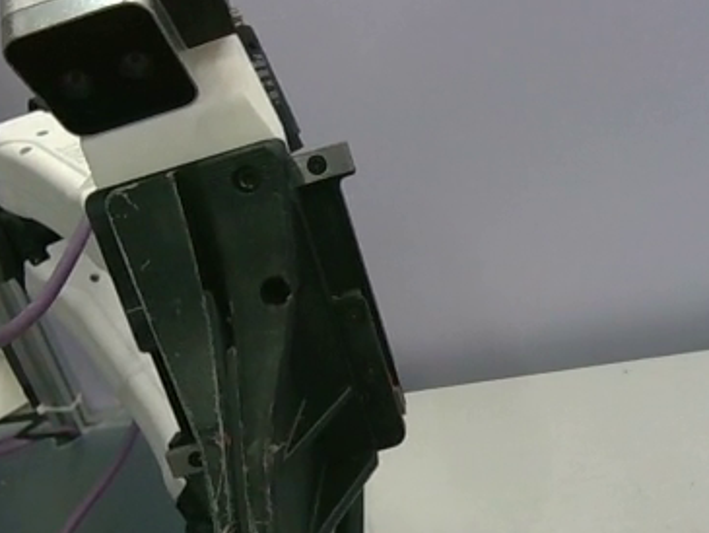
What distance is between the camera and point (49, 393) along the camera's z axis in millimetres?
817

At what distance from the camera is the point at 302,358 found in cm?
19.8

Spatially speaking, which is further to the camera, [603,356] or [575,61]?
[603,356]

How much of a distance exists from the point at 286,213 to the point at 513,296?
605 mm

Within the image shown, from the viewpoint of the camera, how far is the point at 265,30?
2.207 ft

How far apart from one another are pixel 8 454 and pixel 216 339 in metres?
0.72

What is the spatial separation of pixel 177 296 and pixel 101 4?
0.243ft

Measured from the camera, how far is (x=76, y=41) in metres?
0.20

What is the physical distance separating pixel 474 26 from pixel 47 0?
1.684 feet

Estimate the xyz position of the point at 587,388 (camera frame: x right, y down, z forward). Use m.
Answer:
(0.231, 0.120, 0.739)

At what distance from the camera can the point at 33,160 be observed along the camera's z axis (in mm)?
471

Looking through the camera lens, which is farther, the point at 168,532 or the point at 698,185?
the point at 698,185

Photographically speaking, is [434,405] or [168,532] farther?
[434,405]

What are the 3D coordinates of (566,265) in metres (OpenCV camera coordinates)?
(0.213, 0.000, 0.761)

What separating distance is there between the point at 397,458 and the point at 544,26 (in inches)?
15.86

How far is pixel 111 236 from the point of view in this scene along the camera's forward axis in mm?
216

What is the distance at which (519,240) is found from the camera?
751mm

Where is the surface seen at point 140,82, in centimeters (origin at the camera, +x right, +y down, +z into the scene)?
(-5.7, -4.9, 21.1)

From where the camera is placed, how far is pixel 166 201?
0.21 m

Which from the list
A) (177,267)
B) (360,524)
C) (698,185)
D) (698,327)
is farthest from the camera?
(698,327)

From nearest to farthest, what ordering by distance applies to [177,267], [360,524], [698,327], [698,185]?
1. [177,267]
2. [360,524]
3. [698,185]
4. [698,327]

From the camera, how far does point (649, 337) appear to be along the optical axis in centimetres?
79.5

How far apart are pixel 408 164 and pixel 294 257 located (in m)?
0.53
